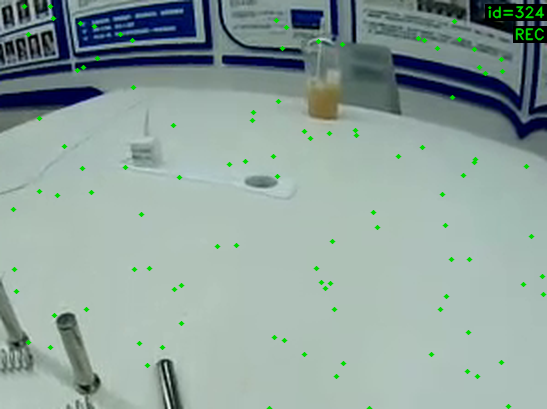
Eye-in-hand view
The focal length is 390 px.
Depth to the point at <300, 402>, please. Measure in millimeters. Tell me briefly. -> About 211 mm.
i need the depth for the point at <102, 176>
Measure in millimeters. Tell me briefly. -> Approximately 492 mm.
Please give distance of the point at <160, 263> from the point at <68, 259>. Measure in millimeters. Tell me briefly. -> Approximately 89 mm.
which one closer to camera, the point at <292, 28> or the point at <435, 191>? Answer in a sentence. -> It's the point at <435, 191>.
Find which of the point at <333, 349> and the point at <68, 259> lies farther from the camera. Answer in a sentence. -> That would be the point at <68, 259>.
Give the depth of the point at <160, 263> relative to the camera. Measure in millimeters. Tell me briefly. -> Somewhere near 325 mm.
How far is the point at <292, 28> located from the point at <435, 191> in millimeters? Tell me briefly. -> Approximately 1792 mm.
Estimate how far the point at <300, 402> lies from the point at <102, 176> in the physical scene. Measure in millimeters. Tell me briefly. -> About 411 mm, straight-line.
